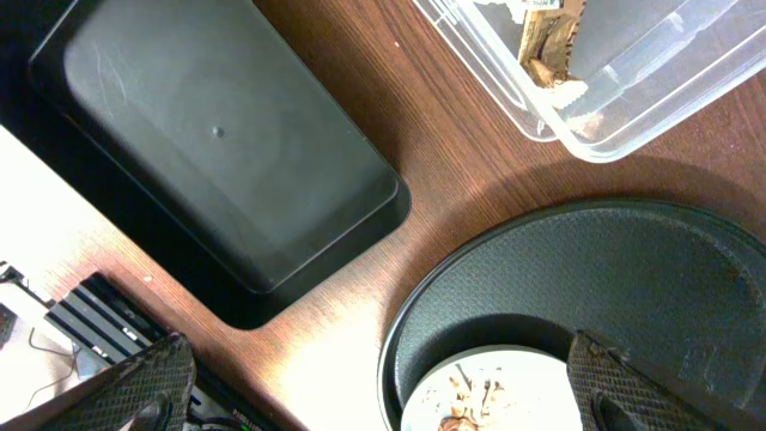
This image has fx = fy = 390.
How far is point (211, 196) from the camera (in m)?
0.317
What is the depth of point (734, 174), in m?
0.292
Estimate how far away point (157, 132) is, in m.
0.300
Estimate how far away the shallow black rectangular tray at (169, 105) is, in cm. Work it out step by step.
Actual size ≈ 18.4 cm
Opposite edges: (107, 217), (273, 29)
Size in pixels = √((273 − 107)² + (217 − 29)²) = 251 px
Depth = focal length × actual size / size in pixels = 390 × 18.4 / 251 = 28.6 cm
